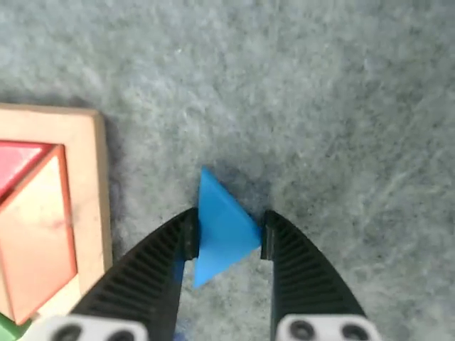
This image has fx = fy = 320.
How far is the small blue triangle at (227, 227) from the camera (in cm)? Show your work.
Physical size ~ 2.2 cm
Edges: (198, 227), (259, 229)
Size in the image = sqrt((259 - 198)**2 + (229 - 227)**2) = 61 px
Distance = focal length * physical size / size in the image = 320 * 2.2 / 61 = 11.5 cm
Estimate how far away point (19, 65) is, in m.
0.10
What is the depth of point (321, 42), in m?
0.10
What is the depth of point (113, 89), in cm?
10.6
